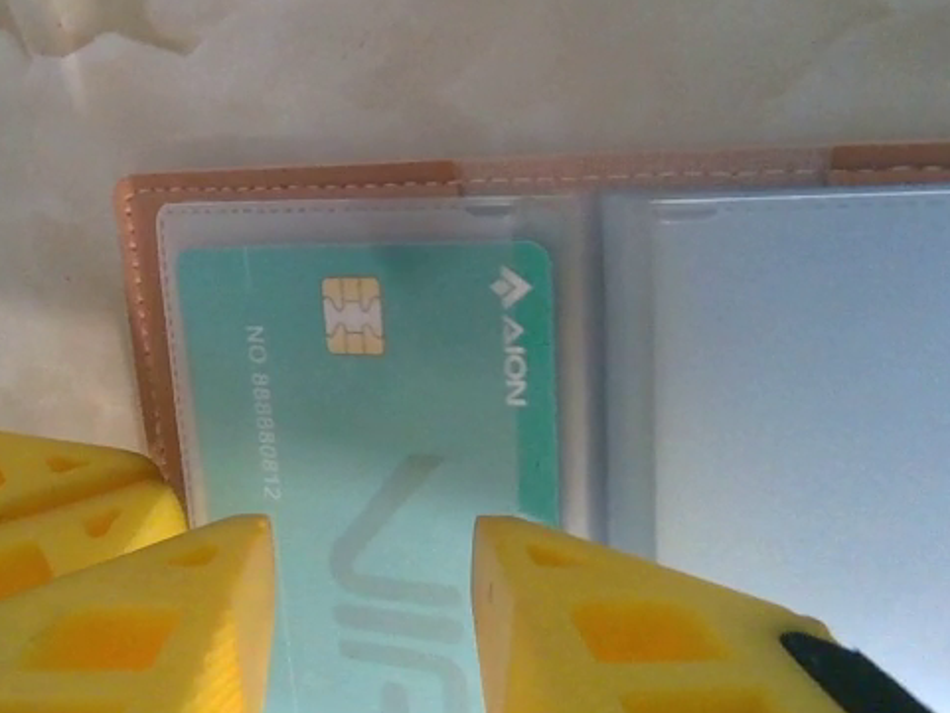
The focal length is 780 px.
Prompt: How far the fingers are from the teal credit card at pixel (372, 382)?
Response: 0.025 meters.

